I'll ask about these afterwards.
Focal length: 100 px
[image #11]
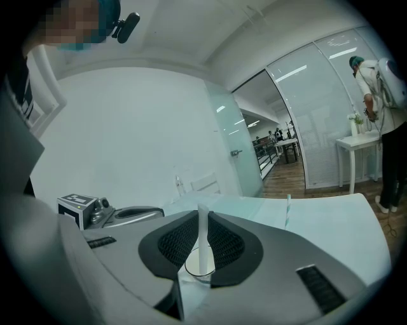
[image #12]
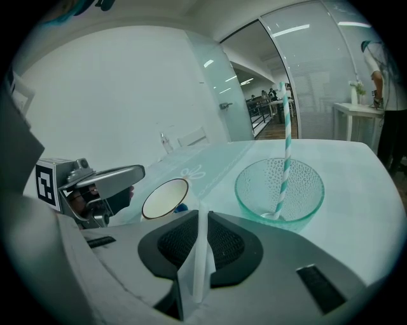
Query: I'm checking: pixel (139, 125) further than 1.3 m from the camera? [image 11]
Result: No.
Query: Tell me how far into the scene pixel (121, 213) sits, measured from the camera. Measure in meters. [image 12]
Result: About 0.279 m.
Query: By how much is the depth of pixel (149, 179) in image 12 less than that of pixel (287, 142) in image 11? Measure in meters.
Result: 2.101 m.
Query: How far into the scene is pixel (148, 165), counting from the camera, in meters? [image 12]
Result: About 0.773 m.
